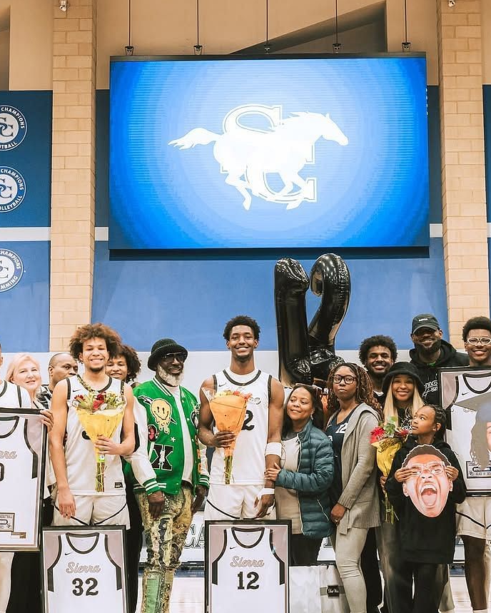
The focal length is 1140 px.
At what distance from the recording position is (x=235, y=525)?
618cm

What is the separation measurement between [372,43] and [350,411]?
7506 millimetres

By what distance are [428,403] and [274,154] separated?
235 inches

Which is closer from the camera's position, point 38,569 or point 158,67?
point 38,569

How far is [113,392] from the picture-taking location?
6070 mm

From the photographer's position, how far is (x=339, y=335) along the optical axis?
475 inches

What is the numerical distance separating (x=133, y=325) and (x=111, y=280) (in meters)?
0.56

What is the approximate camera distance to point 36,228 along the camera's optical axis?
12.4 meters

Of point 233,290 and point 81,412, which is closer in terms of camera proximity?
point 81,412

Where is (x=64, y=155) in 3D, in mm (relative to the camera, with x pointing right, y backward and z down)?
(-1959, -12391, -1633)

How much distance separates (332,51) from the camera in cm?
1293

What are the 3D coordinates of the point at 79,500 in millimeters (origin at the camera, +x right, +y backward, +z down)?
(-867, -6082, 1015)

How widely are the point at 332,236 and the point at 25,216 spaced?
333cm

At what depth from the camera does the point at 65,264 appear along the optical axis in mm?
12182

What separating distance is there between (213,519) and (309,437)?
691mm

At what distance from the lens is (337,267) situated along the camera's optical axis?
10040 millimetres

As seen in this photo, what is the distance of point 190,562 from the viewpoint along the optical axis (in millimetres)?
11248

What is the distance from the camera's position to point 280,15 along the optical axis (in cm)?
1281

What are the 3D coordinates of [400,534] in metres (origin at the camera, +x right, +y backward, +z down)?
(0.83, -6.14, 1.22)

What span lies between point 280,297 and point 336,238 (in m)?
2.35

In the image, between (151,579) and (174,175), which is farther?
(174,175)
